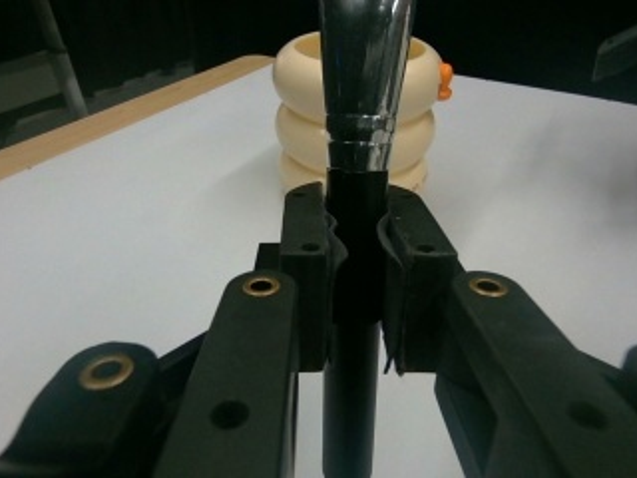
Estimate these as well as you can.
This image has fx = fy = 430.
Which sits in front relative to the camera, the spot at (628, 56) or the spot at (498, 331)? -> the spot at (498, 331)
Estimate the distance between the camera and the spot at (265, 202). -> roughly 12.2 inches
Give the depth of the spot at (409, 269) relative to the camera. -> roughly 3.1 inches
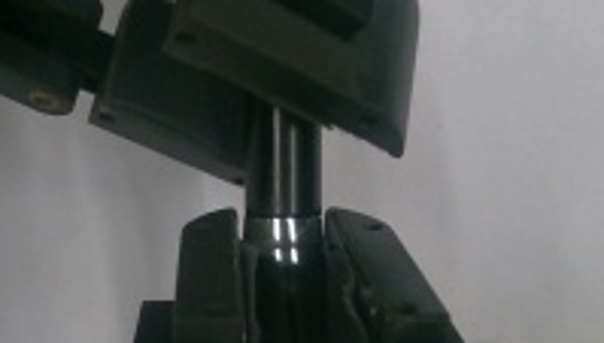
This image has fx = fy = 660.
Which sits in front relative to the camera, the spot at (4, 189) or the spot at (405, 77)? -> the spot at (405, 77)
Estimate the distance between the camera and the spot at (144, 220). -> roughly 5.9 inches
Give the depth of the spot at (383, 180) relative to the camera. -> roughly 6.2 inches
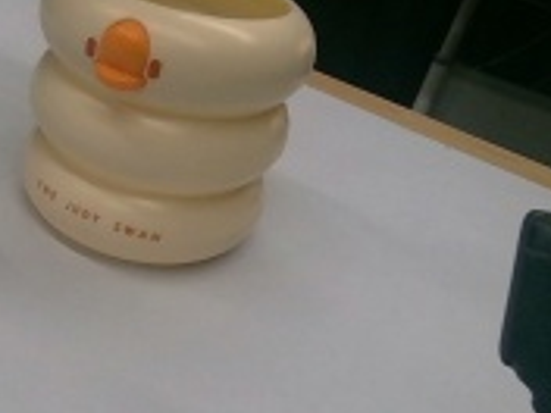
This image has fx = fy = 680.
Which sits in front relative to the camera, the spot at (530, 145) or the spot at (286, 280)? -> the spot at (286, 280)
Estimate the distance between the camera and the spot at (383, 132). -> roughly 18.0 inches
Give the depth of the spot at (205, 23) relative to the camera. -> roughly 8.4 inches
